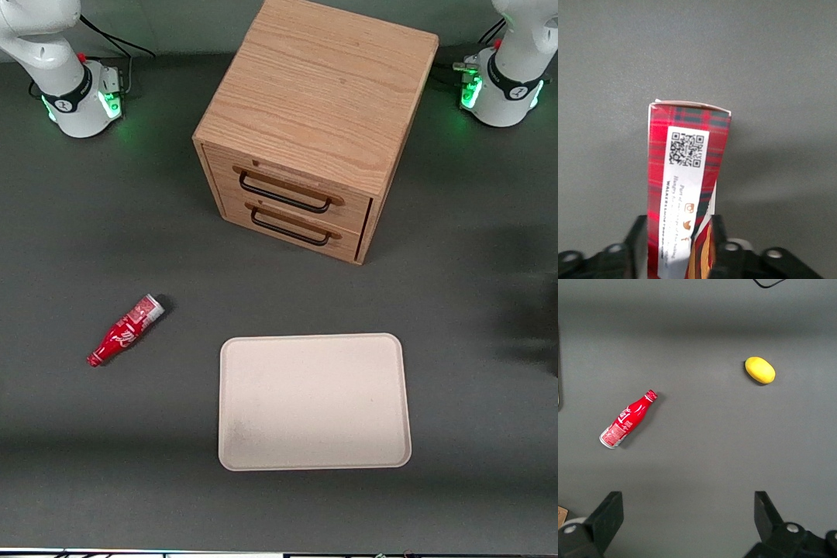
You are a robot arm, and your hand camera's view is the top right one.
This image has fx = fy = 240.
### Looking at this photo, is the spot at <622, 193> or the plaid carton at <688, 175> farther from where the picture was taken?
the spot at <622, 193>

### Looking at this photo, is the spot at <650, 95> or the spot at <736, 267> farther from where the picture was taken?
the spot at <650, 95>

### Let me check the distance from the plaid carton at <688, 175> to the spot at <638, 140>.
about 117 millimeters

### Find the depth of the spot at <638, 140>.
about 219 millimeters

